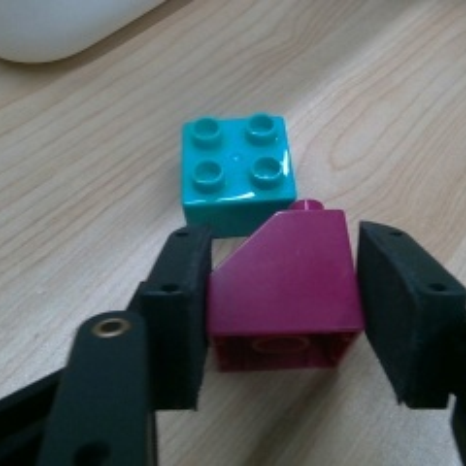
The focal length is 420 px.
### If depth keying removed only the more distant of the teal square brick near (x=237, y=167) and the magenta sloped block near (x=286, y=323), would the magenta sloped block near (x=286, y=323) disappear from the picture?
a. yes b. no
b

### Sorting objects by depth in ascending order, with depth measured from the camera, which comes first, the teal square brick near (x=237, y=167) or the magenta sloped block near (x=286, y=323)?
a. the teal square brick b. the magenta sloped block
b

